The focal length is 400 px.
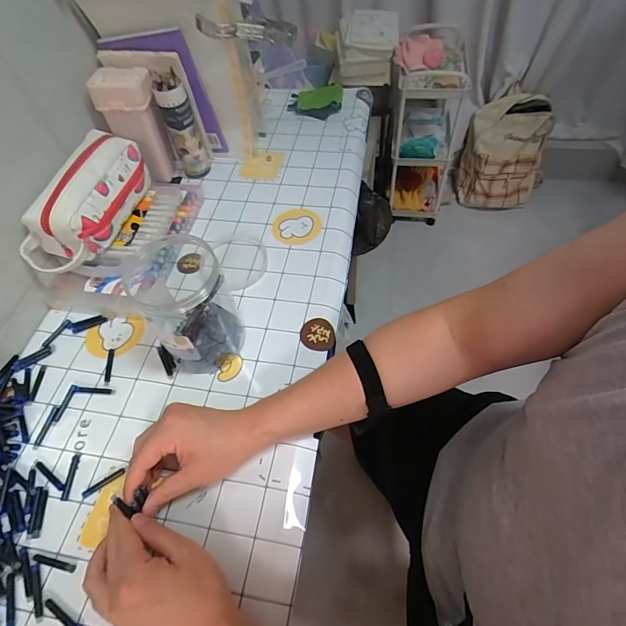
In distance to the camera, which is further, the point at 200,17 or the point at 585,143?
the point at 585,143

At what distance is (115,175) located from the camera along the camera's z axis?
1.867 feet

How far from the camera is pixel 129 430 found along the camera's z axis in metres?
0.479

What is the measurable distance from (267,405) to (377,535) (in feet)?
2.953

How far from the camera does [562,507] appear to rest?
0.963ft

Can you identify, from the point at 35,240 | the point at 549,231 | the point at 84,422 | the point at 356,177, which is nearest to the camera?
the point at 84,422

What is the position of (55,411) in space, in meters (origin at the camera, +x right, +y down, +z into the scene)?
(-0.318, 0.121, 0.494)

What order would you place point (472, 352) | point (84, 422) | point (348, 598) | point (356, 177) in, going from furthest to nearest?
1. point (348, 598)
2. point (356, 177)
3. point (84, 422)
4. point (472, 352)

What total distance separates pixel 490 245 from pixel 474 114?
1.819 feet

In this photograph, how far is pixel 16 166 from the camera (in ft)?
1.684

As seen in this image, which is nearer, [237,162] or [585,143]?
[237,162]

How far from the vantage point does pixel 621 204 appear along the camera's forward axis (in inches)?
66.12

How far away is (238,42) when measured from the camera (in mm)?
630

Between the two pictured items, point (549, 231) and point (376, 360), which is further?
point (549, 231)

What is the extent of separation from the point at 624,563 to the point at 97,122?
805 millimetres

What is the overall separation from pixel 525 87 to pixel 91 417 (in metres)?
1.943

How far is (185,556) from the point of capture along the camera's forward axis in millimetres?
349

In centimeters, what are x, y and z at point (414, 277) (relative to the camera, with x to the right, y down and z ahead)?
(46.5, -16.3, 182.8)

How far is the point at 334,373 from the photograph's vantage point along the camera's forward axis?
0.434 metres

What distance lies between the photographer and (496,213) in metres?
1.749

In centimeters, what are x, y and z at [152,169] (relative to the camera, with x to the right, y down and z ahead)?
(-28.9, -25.8, 72.1)

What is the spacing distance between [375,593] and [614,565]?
0.971m

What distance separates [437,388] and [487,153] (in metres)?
1.511
